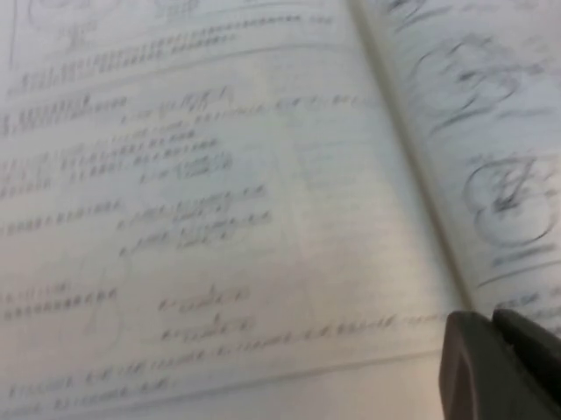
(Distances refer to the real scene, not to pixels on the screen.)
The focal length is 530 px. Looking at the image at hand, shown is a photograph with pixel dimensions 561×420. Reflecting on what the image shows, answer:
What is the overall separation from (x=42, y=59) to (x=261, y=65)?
0.092m

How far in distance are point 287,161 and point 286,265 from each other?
0.129 feet

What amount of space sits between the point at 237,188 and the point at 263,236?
0.068 ft

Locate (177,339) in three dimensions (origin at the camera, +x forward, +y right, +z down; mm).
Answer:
(161, -30, 37)

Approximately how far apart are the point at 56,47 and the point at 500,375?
8.34 inches

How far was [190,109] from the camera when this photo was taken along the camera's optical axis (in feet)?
0.660

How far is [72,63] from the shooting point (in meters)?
0.218

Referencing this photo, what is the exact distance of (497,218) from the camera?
0.544 feet

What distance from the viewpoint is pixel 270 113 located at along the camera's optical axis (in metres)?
0.196

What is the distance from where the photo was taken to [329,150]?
0.614ft

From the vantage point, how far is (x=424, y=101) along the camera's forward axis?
192mm

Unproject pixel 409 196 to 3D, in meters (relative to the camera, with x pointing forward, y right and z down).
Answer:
(0.180, 0.045, -0.007)

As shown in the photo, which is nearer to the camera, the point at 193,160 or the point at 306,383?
the point at 306,383

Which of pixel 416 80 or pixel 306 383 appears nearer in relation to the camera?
pixel 306 383

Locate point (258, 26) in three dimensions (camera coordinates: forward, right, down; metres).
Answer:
(0.217, -0.008, -0.078)

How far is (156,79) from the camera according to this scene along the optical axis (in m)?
0.210

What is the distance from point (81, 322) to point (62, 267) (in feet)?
0.069

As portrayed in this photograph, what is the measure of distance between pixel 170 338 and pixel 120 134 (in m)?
0.082

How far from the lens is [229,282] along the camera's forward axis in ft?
0.551

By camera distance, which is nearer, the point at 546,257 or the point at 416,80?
the point at 546,257

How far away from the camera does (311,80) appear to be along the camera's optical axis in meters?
0.202
